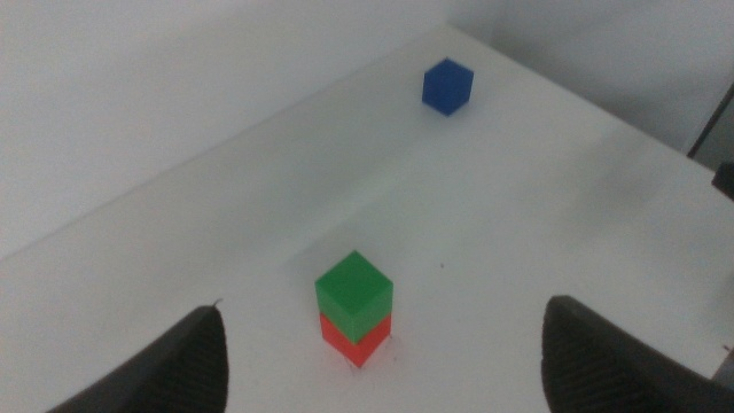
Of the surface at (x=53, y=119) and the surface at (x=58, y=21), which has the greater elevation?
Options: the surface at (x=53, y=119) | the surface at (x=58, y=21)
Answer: the surface at (x=58, y=21)
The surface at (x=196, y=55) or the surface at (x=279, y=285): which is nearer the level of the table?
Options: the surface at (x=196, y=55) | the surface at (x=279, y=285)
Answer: the surface at (x=279, y=285)
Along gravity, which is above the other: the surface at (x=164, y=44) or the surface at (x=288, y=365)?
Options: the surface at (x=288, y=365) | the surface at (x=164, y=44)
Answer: the surface at (x=164, y=44)
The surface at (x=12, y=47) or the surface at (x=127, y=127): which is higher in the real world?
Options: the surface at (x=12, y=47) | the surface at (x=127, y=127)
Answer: the surface at (x=12, y=47)
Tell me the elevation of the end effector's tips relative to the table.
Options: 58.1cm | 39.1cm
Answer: 39.1cm
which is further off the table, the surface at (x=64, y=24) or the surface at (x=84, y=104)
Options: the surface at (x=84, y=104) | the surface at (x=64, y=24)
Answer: the surface at (x=64, y=24)
